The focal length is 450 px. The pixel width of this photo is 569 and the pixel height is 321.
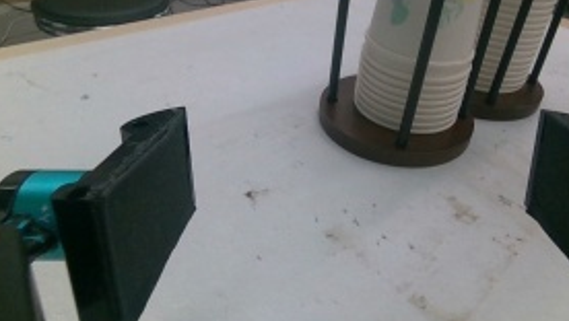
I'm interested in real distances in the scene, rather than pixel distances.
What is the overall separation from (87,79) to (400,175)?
242mm

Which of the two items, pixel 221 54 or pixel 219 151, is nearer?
pixel 219 151

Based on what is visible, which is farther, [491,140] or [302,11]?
[302,11]

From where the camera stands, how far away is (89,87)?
33.5cm

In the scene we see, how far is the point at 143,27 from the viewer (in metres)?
0.434

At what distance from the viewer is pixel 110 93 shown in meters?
0.329

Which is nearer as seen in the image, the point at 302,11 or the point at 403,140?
the point at 403,140

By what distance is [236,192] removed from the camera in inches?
9.82

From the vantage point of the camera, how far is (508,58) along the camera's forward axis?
0.980 ft

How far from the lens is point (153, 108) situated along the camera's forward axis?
0.315 meters

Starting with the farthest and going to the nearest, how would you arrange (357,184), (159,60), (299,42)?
(299,42)
(159,60)
(357,184)

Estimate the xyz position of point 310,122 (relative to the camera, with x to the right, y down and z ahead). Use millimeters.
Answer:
(18, -27, 310)

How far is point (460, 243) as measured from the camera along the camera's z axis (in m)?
0.224

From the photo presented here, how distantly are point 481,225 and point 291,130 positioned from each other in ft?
0.435

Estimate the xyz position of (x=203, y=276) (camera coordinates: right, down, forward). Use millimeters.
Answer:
(-35, 51, 203)

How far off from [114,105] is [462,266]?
24.4 cm

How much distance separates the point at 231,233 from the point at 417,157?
121 millimetres

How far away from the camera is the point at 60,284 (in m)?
0.198

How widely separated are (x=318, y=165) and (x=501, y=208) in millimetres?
108

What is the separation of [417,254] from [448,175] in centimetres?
7.2

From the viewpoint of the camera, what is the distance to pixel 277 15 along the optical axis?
48.5cm

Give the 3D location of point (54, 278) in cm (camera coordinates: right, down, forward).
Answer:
(-9.7, 5.0, 20.1)

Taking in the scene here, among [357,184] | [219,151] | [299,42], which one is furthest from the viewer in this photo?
[299,42]
